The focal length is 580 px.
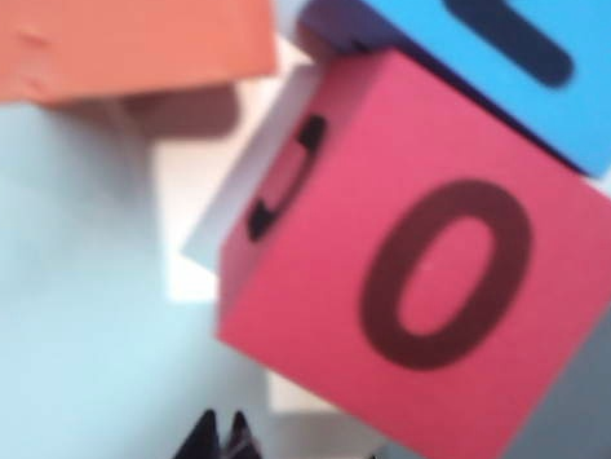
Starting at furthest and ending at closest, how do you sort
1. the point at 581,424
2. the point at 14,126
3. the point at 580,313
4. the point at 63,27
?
the point at 581,424
the point at 14,126
the point at 580,313
the point at 63,27

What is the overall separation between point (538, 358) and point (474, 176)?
0.109 feet

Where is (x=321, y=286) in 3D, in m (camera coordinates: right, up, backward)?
(0.002, -0.009, -0.092)

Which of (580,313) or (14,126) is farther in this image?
(14,126)

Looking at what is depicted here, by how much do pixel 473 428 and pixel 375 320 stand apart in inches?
1.04

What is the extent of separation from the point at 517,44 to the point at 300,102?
0.06 m

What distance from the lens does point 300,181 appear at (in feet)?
0.31

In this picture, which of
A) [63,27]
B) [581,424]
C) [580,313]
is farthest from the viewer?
[581,424]

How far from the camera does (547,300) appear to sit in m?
0.10

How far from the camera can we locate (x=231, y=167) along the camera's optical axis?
13.6 centimetres

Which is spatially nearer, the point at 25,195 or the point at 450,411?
the point at 450,411

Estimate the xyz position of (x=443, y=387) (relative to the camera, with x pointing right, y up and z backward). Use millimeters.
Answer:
(23, -26, -100)

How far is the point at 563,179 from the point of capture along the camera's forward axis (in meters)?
0.09

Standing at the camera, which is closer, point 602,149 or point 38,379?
point 602,149

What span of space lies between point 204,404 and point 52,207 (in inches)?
2.43

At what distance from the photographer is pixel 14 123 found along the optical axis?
12.8cm

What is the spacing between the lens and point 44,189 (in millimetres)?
132

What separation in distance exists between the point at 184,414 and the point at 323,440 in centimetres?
3.7

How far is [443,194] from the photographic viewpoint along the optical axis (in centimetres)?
9.1

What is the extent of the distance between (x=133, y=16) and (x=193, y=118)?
0.05 m

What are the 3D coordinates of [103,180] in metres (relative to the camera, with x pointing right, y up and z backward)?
(-0.046, 0.011, -0.133)

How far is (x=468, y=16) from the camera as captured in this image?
0.08 m

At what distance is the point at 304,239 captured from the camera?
0.296ft
